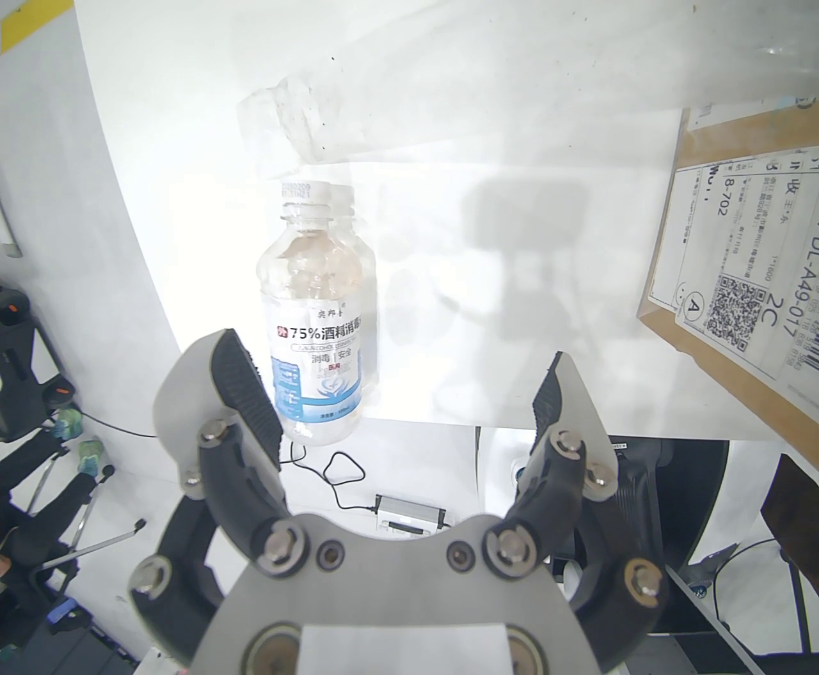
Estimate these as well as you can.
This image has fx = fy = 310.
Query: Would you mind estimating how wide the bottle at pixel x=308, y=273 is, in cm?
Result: 6.1 centimetres
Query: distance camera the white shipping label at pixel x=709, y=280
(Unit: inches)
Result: 5.1 inches
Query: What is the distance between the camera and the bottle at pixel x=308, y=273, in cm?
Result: 18.1 centimetres
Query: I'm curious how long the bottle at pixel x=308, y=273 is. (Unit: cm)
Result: 17.7 centimetres
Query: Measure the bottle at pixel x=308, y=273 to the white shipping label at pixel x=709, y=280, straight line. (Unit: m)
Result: 0.202 metres
